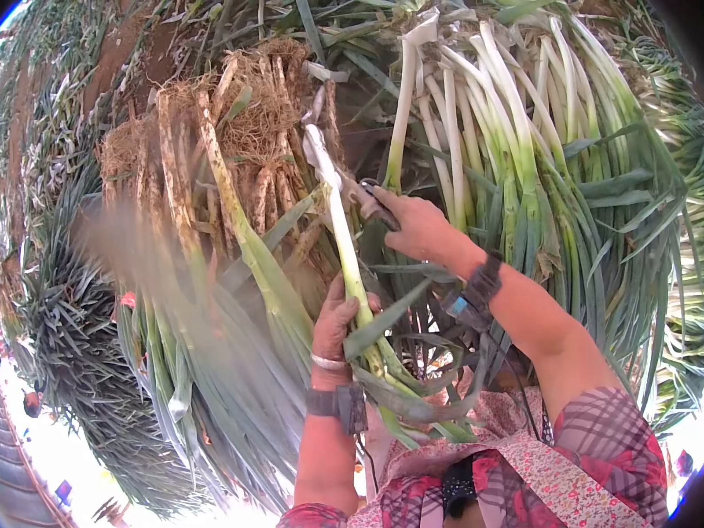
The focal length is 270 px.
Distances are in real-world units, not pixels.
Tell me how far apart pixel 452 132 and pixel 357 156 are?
0.41 metres

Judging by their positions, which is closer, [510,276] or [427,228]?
[510,276]

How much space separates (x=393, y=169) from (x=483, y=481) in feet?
1.73

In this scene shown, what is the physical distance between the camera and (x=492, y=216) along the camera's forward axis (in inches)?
17.22

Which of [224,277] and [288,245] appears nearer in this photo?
[224,277]

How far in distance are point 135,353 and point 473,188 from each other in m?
0.85

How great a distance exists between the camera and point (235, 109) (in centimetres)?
36.5

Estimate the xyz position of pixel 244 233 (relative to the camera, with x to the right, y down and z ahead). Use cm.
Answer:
(-15.0, -4.3, 35.6)

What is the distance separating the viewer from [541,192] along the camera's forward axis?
342 millimetres

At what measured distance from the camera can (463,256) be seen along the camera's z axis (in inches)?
11.98

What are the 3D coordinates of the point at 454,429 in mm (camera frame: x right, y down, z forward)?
(134, 207, 280)

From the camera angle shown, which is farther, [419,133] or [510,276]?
[419,133]

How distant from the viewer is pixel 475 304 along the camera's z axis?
31.5 cm

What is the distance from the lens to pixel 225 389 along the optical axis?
0.37 meters

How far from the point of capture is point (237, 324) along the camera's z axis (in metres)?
0.39

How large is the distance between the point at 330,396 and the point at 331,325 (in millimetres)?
96

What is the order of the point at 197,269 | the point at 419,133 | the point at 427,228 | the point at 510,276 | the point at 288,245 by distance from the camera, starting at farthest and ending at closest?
the point at 419,133 > the point at 288,245 > the point at 197,269 > the point at 427,228 > the point at 510,276

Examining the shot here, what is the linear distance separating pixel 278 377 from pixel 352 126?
2.441 ft

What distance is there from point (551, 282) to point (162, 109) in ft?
2.35

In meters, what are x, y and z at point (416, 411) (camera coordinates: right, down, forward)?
(0.079, 0.173, 0.280)

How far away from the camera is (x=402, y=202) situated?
0.35 m

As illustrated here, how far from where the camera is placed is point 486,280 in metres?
0.29

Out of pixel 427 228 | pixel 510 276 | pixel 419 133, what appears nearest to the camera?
pixel 510 276
